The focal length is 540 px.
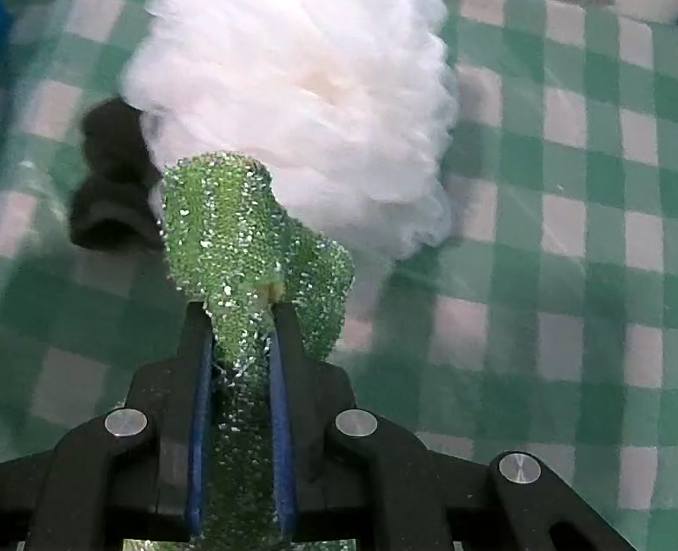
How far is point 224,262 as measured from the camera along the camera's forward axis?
11.1cm

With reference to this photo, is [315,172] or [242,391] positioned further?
[315,172]

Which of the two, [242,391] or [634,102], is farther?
[634,102]

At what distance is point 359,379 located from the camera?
25.4 cm

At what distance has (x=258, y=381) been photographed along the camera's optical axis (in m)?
0.108

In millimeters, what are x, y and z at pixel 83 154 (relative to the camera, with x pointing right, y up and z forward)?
(-124, 58, 237)

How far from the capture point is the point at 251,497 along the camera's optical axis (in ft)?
0.345

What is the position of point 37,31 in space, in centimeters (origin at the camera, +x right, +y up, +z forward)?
(-18.8, 15.1, 27.5)

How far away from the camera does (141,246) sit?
0.822 ft

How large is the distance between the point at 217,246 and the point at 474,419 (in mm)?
189

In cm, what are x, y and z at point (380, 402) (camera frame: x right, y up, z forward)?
(2.1, -6.1, 25.3)

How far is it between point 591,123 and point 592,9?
0.275 feet

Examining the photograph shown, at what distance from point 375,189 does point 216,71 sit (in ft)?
0.221

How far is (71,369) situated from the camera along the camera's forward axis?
228 millimetres

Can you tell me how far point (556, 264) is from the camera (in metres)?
0.284

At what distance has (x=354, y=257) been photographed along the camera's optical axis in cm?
22.4

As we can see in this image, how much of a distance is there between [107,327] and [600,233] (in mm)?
272

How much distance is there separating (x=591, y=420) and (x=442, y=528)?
0.235 m

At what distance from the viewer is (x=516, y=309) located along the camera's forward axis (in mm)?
275

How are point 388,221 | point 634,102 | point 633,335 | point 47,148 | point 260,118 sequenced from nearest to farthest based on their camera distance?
point 260,118 → point 388,221 → point 47,148 → point 633,335 → point 634,102

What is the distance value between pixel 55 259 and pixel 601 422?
0.296 metres

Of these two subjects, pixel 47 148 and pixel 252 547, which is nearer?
pixel 252 547

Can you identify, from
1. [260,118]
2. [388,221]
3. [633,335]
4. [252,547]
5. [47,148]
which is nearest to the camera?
[252,547]
